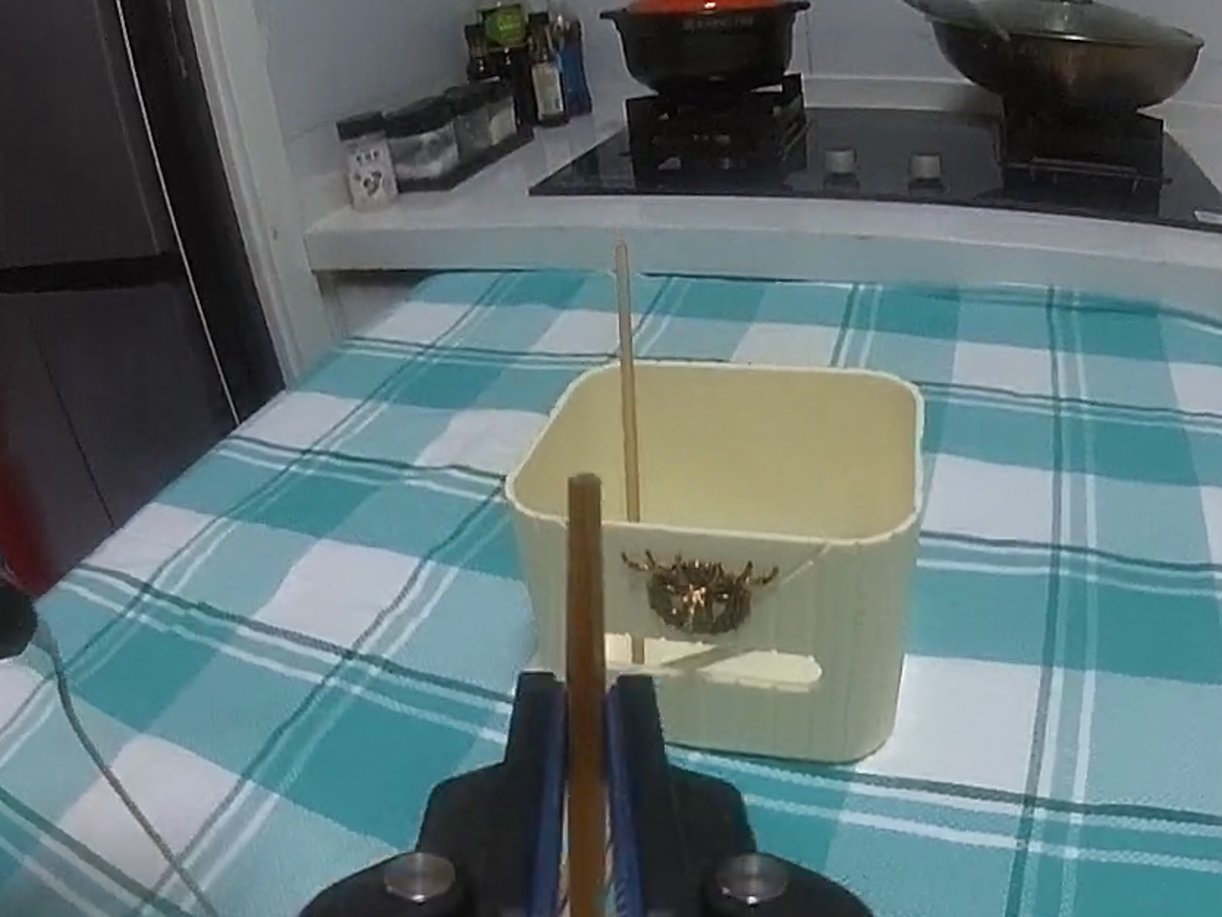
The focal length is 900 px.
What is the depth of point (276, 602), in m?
0.51
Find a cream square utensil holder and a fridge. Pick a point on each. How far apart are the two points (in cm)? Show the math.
Cream square utensil holder: at (728, 546), depth ≈ 31.6 cm
Fridge: at (8, 31), depth ≈ 93.6 cm
Gap across the image ≈ 102.1 cm
Depth gap = 93.6 - 31.6 = 62.0 cm
Total distance = √(gap across the image² + depth gap²) = √(102.1² + 62.0²) = 119.5 cm
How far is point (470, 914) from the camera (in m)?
0.07
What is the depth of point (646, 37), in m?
0.95
